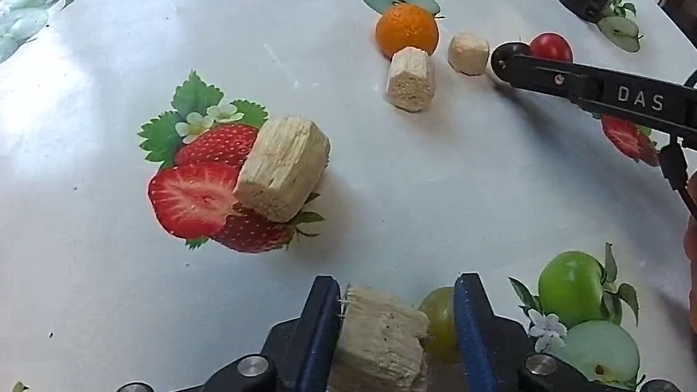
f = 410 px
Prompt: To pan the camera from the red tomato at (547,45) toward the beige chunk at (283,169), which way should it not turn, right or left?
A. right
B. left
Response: A

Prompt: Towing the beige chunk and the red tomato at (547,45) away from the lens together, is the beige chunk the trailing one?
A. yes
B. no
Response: A

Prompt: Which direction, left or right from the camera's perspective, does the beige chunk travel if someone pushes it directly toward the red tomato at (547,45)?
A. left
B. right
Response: B

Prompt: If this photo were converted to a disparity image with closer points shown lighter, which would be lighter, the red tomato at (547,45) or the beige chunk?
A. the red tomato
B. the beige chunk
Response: B

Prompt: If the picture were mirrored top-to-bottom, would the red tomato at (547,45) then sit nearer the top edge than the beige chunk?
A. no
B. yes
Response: A

